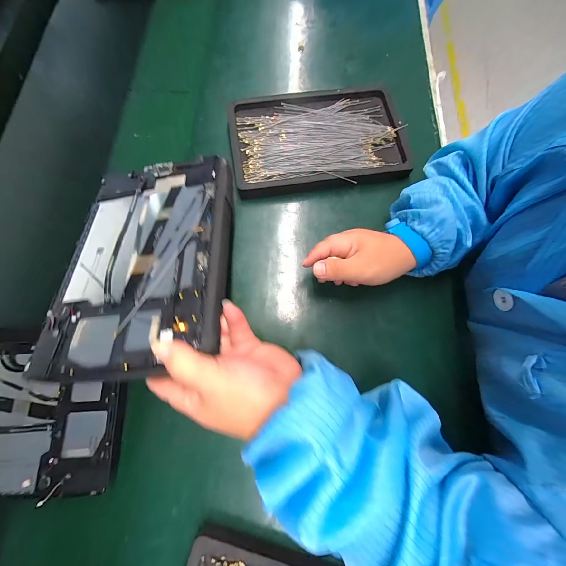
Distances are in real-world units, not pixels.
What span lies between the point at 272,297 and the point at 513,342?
232mm

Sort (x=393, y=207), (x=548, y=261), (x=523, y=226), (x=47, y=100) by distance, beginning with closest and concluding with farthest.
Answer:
(x=548, y=261), (x=523, y=226), (x=393, y=207), (x=47, y=100)

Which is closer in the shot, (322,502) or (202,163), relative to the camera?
(322,502)

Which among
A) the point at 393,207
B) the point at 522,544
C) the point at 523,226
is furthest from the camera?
the point at 393,207

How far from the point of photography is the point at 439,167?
0.942 ft

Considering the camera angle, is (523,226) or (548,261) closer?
(548,261)

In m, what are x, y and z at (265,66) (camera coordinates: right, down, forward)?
(-0.030, -0.364, 0.418)

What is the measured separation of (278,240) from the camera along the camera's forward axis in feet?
1.09

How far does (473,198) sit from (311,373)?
0.25 metres

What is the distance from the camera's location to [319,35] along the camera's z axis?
1.445 feet

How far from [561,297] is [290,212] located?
0.897ft

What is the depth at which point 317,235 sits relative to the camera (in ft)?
1.10

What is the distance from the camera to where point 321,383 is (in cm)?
15.7

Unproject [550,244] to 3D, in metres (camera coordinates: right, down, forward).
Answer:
(0.193, -0.028, 0.179)

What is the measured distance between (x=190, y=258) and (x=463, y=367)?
323 mm

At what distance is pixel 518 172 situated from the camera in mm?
210

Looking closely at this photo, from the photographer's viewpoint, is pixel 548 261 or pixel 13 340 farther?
pixel 13 340

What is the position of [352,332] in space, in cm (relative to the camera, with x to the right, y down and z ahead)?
(8.4, 6.0, 30.1)

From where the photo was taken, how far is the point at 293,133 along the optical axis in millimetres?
355

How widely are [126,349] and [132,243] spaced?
12.3 centimetres

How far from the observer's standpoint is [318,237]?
1.103ft

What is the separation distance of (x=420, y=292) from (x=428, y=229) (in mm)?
84

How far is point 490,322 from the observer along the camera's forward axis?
24.3 cm
